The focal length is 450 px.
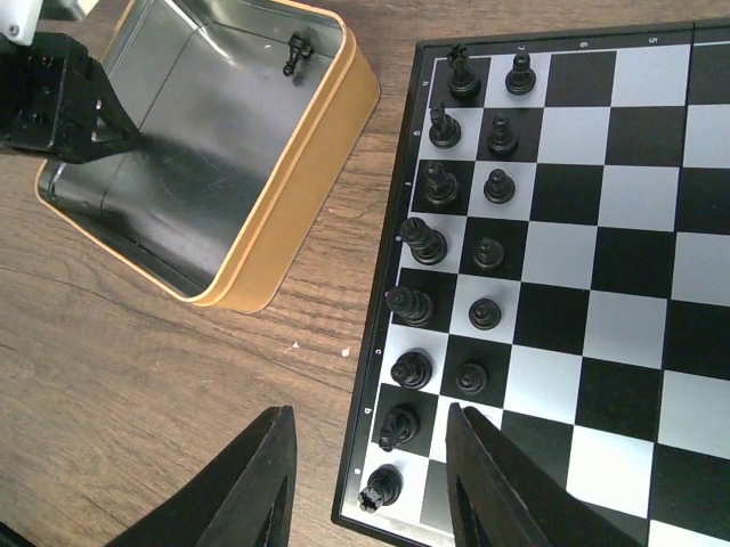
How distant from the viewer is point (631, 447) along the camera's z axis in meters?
0.193

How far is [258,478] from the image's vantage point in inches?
2.66

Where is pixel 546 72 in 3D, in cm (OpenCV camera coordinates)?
(9.9, -10.8, 23.7)

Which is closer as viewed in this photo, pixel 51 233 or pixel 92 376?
pixel 92 376

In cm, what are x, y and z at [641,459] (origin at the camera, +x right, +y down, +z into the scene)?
(12.1, 8.1, 19.1)

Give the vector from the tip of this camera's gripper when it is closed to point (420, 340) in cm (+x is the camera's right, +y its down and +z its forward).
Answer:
(2.9, 0.1, 13.9)

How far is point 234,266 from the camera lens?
0.791 ft

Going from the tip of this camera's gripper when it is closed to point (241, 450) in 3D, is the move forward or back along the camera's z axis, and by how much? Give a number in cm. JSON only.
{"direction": "back", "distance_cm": 2.4}

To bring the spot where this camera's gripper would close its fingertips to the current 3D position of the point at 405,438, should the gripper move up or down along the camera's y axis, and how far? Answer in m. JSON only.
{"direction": "down", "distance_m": 0.047}

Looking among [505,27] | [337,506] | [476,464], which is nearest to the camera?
[476,464]

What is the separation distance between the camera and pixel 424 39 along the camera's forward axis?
0.286 metres

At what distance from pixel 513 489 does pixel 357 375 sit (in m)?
0.187

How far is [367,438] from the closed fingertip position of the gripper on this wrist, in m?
0.149

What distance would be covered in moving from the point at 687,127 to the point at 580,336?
0.367 feet

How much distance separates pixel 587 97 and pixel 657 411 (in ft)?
0.511

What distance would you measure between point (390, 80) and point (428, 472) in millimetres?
236

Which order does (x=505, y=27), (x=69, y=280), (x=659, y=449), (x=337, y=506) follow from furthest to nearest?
(x=69, y=280), (x=505, y=27), (x=337, y=506), (x=659, y=449)

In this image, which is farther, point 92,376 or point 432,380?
point 92,376

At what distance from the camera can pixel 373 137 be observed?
285 mm

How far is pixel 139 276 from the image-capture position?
0.332 m

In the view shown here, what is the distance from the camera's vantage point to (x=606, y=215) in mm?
213

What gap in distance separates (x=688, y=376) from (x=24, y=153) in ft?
1.217

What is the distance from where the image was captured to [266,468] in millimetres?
72

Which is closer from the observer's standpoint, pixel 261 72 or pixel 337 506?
pixel 337 506

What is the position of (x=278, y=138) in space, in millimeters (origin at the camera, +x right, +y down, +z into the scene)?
(-59, -94, 310)

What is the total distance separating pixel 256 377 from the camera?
0.925 feet

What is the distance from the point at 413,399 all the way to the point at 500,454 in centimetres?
16.5
